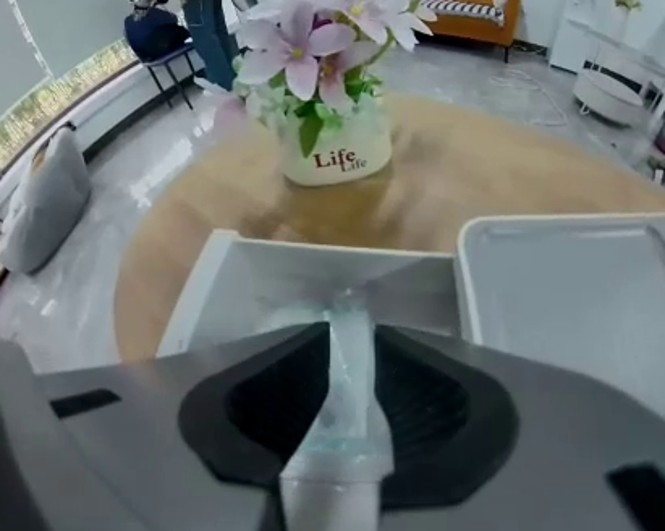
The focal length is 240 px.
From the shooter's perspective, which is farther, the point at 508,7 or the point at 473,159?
the point at 508,7

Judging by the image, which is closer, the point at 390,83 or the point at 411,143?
the point at 411,143

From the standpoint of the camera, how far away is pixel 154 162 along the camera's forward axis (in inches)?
52.55

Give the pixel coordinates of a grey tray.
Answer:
(612, 298)

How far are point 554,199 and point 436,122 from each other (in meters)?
0.191

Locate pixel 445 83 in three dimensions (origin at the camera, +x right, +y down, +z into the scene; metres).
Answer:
(0.705, -1.115, 1.142)

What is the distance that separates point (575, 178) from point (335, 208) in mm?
306

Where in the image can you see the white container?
(228, 282)

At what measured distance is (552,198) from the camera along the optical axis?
20.6 cm

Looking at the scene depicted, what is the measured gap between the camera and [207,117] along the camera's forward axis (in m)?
1.465

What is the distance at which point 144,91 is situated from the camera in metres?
1.554

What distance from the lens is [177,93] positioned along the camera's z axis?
1.805 meters

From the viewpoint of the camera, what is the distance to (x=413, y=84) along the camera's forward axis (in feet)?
3.880

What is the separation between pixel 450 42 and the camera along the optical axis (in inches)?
58.63

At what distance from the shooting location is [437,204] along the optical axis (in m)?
0.230

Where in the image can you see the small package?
[337,399]

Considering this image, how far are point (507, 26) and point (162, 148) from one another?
8.742 feet

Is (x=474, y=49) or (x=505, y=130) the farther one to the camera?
(x=474, y=49)

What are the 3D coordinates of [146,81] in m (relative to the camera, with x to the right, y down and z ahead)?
(-1.736, -1.495, 1.510)

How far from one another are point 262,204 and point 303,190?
0.163 feet
